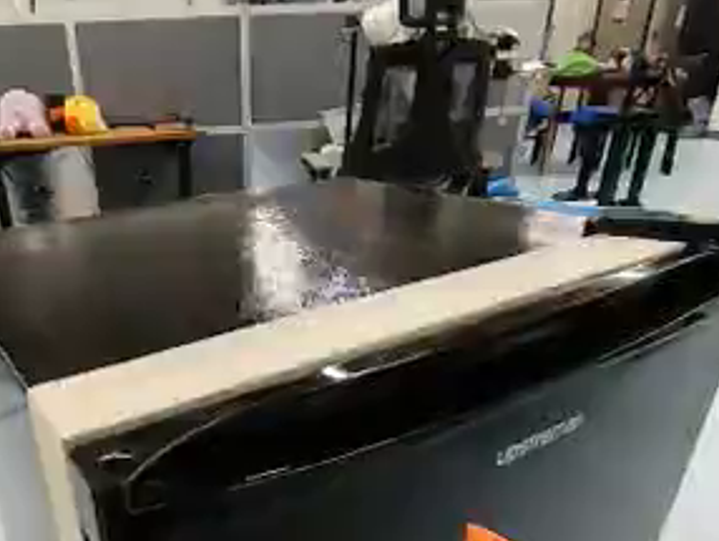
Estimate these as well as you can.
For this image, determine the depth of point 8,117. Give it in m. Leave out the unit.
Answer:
2.42
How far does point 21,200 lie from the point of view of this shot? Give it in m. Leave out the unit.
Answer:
2.89
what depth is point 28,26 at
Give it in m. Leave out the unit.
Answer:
2.68
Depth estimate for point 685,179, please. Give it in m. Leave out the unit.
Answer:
5.75
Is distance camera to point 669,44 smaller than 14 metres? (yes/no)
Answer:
Yes
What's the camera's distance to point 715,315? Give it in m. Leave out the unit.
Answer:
0.44
